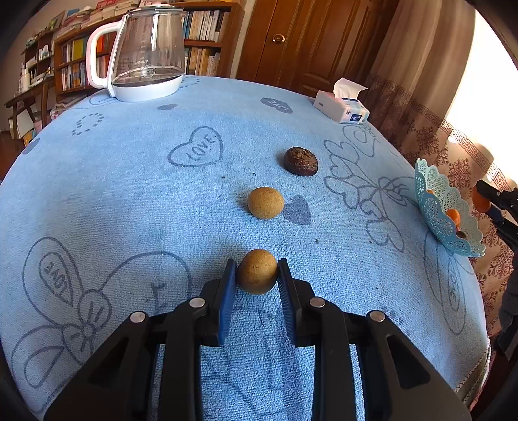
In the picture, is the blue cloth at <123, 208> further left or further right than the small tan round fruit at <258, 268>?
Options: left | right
left
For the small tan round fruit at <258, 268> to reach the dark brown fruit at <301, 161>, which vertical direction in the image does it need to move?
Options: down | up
up
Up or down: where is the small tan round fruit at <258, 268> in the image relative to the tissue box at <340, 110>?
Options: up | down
down
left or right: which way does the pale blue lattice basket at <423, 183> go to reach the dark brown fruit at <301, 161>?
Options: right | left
left
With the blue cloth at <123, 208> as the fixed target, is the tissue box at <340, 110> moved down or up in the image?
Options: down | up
down
